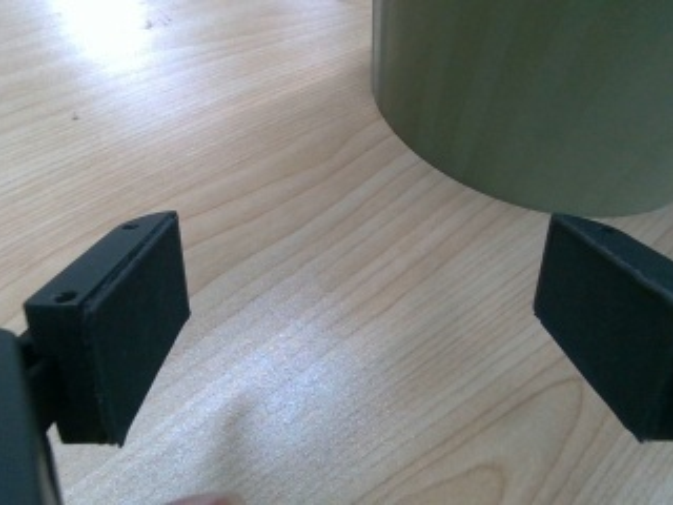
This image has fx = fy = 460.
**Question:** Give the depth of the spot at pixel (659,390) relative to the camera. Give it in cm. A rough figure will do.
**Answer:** 7 cm

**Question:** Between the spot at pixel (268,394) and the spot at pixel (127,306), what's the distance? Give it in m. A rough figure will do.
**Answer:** 0.07 m

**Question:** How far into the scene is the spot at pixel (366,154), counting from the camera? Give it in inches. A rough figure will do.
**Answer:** 8 in

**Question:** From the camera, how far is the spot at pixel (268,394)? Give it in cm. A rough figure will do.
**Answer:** 13 cm

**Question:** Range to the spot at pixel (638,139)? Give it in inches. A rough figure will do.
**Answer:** 6 in

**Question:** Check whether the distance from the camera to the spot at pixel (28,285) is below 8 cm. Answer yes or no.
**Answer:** No

